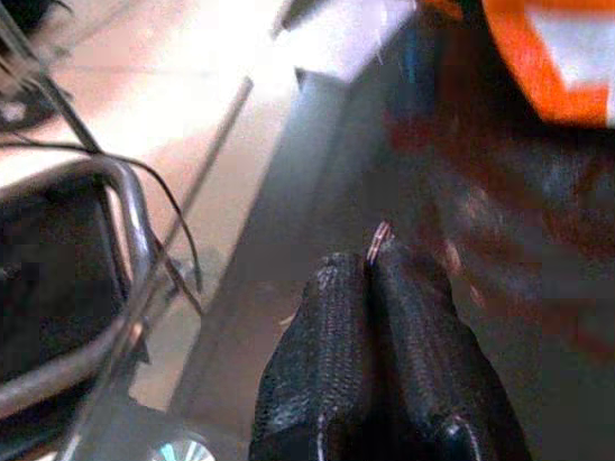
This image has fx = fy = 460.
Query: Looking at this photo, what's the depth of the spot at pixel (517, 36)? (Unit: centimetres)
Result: Approximately 19.7 centimetres.
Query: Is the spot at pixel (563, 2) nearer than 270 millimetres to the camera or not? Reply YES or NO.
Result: YES
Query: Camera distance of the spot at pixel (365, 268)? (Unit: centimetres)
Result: Roughly 8.6 centimetres.
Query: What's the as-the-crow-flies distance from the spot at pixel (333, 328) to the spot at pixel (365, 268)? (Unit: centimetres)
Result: Roughly 2.1 centimetres.
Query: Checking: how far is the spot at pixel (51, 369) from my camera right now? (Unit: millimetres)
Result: The spot at pixel (51, 369) sits about 319 millimetres away.
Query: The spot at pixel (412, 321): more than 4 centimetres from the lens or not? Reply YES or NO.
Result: YES
